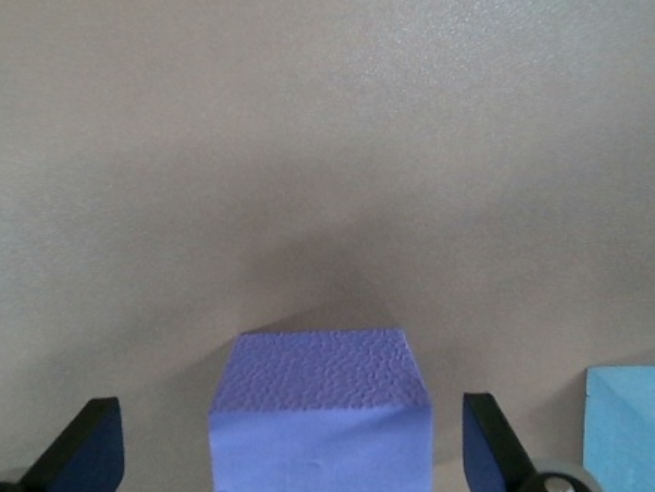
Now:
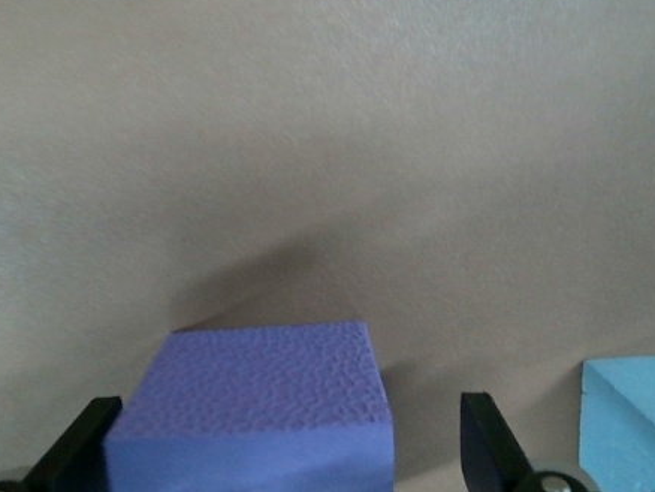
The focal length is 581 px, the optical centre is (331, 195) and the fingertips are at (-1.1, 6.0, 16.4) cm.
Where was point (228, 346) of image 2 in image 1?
[290, 345]
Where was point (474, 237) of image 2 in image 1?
[496, 260]
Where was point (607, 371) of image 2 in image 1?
[608, 377]
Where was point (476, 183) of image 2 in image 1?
[498, 215]
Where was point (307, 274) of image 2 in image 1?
[354, 288]
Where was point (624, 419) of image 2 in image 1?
[620, 417]
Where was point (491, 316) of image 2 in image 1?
[509, 327]
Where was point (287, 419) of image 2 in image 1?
[348, 401]
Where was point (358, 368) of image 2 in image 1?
[400, 365]
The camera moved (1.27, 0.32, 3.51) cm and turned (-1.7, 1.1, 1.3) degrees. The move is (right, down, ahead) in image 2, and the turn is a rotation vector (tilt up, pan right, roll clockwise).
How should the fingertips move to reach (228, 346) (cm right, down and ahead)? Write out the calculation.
In image 1: (290, 345)
Lens distortion: small
With the camera's turn undone = (290, 345) rotated by (1.7, -1.1, -1.3) degrees = (282, 328)
Shift in x = 282 - 228 = 54 px
Pixels from centre = 282 - 331 = -49 px
Depth = (focal length * move right - pixels from centre * move ahead) / shift = (581 * 1.27 - (-49) * 3.51) / 54 = (737.87 - (-171.99)) / 54 = 909.86 / 54 = 16.8 cm
Right of the camera = (x - centre x) * depth / focal length = (228 - 331) * 16.8 / 581 = -3.0 cm
Down from the camera = (y - centre y) * depth / focal length = (346 - 195) * 16.8 / 581 = 4.4 cm
From the fingertips = (right, down, depth) - fingertips = (-3.0, 4.4, 16.8) - (-1.1, 6.0, 16.4) = (-1.9, -1.6, 0.4) cm
Between the fingers? maybe
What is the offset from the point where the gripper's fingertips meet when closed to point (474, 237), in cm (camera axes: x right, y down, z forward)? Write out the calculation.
In image 1: (496, 260)
Lens distortion: small
With the camera's turn undone = (496, 260) rotated by (1.7, -1.1, -1.3) degrees = (485, 239)
Shift in x = 485 - 474 = 11 px
Pixels from centre = 485 - 331 = 154 px
Depth = (focal length * move right - pixels from centre * move ahead) / shift = (581 * 1.27 - 154 * 3.51) / 11 = (737.87 - 540.54) / 11 = 197.33 / 11 = 17.9 cm
Right of the camera = (x - centre x) * depth / focal length = (474 - 331) * 17.9 / 581 = 4.4 cm
Down from the camera = (y - centre y) * depth / focal length = (237 - 195) * 17.9 / 581 = 1.3 cm
From the fingertips = (right, down, depth) - fingertips = (4.4, 1.3, 17.9) - (-1.1, 6.0, 16.4) = (5.5, -4.7, 1.5) cm
Between the fingers? no
